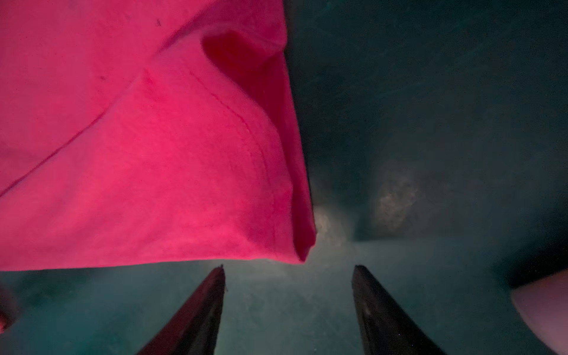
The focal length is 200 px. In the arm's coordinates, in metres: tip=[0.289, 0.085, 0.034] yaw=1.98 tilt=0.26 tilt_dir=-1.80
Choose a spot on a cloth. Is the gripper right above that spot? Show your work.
Cloth: at (152, 166)
Where the gripper would land: (285, 265)
Gap right in the picture ≈ -0.079 m
Gap up in the picture ≈ 0.044 m
Picture right, in the arm's axes = (cos(yaw), sin(yaw)) = (cos(1.98), sin(1.98)) = (-0.398, 0.917)
Picture up, in the arm's axes = (-sin(yaw), cos(yaw)) = (-0.917, -0.398)
Move = gap right × picture right + gap up × picture up = -0.079 × (-0.398, 0.917) + 0.044 × (-0.917, -0.398) = (-0.009, -0.090) m
Target = tip + move = (0.289, 0.085) + (-0.009, -0.090) = (0.280, -0.005) m
Length of the move = √((-0.009)² + (-0.090)²) = 0.090 m
Lined up (within 0.02 m)? 0.090 ≥ 0.02, so no
